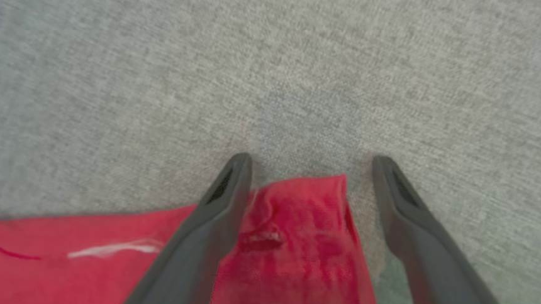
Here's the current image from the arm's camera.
Measured from the camera, pixel [301, 44] is 9.3 cm away.
Measured from the camera, pixel [272, 301] is 10.2 cm away.
Measured from the camera, pixel [300, 41] is 9.3 cm away.
Measured from the camera, pixel [219, 215] is 8.2 cm away.
Measured from the camera, pixel [408, 58] is 8.8 cm away.
Measured from the camera, pixel [194, 127] is 10.0 cm away.
In this image, the depth of pixel [226, 195] is roughly 8.7 cm.
Taking depth into account, pixel [272, 301] and pixel [301, 44] are 8.2 cm apart.
